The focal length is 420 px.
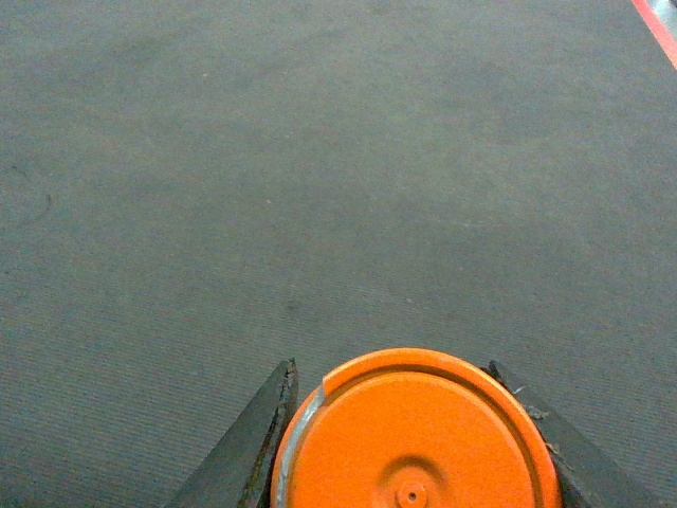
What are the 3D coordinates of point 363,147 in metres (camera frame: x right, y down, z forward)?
(0.019, -0.119, 0.437)

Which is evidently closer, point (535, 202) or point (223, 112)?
point (535, 202)

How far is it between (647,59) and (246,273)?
0.652 m

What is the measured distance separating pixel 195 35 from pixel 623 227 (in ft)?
2.046

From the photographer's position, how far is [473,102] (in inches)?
20.06

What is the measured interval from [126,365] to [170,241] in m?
0.110

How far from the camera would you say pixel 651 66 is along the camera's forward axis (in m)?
0.588

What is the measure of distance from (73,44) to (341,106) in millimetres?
421

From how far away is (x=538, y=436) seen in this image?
66 mm

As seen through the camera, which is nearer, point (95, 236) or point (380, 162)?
point (95, 236)

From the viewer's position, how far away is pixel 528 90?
0.532 meters

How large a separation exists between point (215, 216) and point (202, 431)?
184mm

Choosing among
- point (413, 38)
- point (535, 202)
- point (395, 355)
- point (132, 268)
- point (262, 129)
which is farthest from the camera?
point (413, 38)

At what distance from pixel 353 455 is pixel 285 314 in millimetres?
232

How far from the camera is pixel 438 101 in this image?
0.508 meters

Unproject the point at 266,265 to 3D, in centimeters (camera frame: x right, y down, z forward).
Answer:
(-6.1, 0.2, 32.6)

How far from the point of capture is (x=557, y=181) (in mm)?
405

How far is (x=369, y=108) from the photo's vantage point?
493mm

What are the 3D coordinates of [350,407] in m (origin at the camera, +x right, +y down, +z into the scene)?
(0.001, 0.024, 0.070)

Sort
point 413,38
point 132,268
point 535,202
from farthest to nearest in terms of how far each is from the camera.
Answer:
point 413,38
point 535,202
point 132,268

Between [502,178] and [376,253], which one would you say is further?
[502,178]

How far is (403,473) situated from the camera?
2.71 inches

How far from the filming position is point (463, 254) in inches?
13.29
